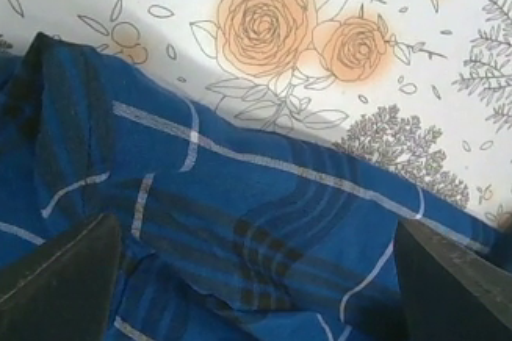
Query: How far in the gripper's pointing direction does the plaid cloth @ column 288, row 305 lie beyond the fingertips? Give it in centimeters.
Result: 3.3
Query: Where does the plaid cloth sit, left or right, with respect to the gripper?
Result: right
